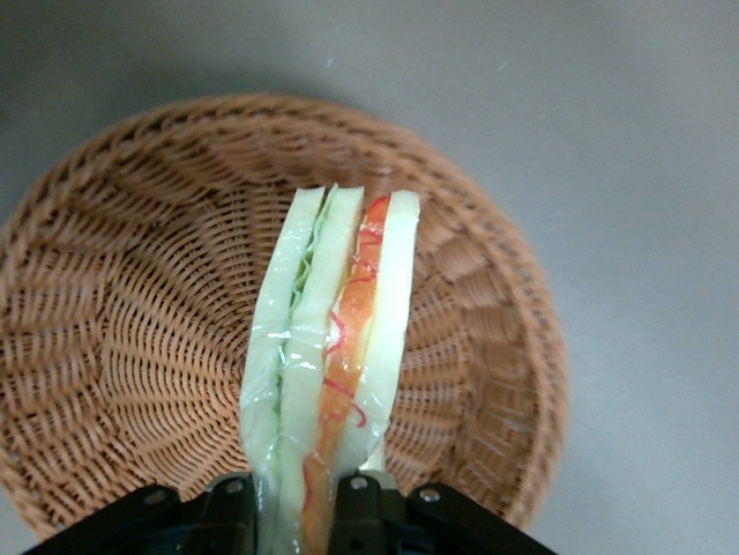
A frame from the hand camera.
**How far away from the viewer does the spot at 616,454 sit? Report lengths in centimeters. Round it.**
28 centimeters

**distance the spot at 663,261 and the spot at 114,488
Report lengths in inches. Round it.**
14 inches

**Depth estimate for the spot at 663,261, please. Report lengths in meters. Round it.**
0.25 meters

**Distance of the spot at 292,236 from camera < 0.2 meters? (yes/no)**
yes

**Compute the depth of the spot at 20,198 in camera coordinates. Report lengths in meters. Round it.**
0.25 meters

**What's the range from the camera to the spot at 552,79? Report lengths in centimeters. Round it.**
24 centimeters

